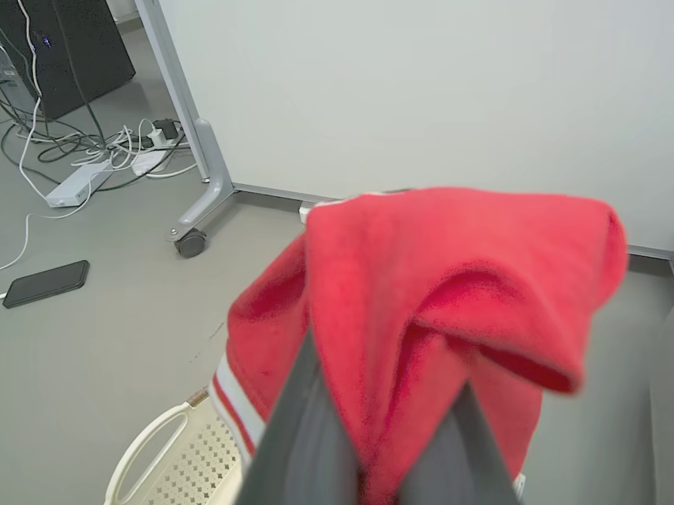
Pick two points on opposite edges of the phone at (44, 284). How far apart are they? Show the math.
True size ≈ 17.2 cm
Edges: (6, 295), (87, 272)
Apparent size = √((87 - 6)² + (295 - 272)²) = 84 px
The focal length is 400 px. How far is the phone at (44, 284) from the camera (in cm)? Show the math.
Depth = focal length · true size / apparent size = 400 · 17.2 / 84 = 81.9 cm
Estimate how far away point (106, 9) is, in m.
1.754
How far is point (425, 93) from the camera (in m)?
0.639
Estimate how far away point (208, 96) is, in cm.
80.2
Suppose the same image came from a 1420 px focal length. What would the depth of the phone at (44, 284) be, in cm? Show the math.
Depth = focal length · true size / apparent size = 1420 · 17.2 / 84 = 290.8 cm
